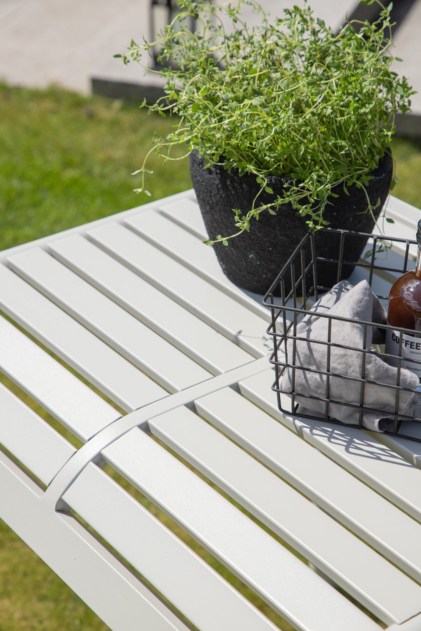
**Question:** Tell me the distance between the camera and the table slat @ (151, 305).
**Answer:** Maybe 0.959 metres.

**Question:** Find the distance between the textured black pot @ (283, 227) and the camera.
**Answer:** Approximately 0.886 metres.

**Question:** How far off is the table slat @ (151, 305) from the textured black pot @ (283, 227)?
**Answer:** approx 0.167 metres

